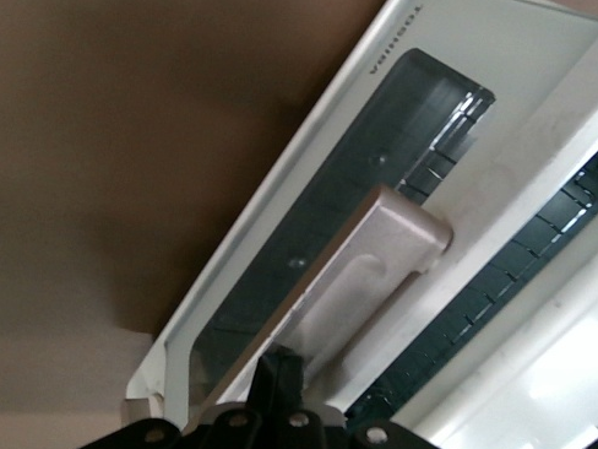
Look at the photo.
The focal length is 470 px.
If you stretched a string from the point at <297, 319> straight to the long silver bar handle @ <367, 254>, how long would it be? 1.2 inches
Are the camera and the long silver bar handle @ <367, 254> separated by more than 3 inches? yes
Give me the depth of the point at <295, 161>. 11.2 inches
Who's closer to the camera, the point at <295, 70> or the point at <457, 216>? the point at <457, 216>
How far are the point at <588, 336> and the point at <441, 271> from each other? 2.8 inches
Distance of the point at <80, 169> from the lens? 10.8 inches
